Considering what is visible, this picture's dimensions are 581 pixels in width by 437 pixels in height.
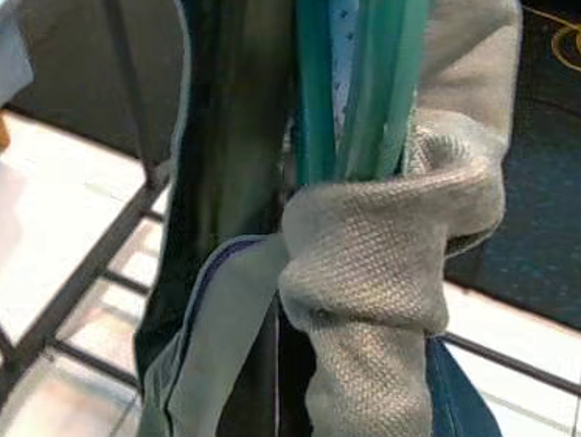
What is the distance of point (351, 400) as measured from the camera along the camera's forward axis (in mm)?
62

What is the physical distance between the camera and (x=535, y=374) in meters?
0.817

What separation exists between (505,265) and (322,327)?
3.179 feet

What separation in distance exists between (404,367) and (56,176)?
106.6cm

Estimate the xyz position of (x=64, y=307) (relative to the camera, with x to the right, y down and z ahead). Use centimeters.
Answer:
(-27.6, 10.8, 76.4)

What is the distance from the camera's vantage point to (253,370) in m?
0.075

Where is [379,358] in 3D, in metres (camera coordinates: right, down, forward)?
(0.009, 0.014, 0.063)

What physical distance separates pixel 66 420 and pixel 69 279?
0.190m

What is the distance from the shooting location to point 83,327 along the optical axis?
2.911ft

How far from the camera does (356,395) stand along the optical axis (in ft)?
0.203

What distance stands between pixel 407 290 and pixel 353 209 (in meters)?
0.010

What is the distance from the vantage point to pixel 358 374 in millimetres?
62

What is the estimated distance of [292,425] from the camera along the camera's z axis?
69 mm

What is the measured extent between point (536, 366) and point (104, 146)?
77.5cm

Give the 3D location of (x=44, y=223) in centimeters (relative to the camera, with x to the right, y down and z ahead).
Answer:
(-39.1, 0.7, 99.0)

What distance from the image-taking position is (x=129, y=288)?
0.794 meters

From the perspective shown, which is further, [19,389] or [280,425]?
[19,389]

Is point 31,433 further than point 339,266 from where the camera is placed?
Yes

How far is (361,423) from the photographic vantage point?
0.061 m
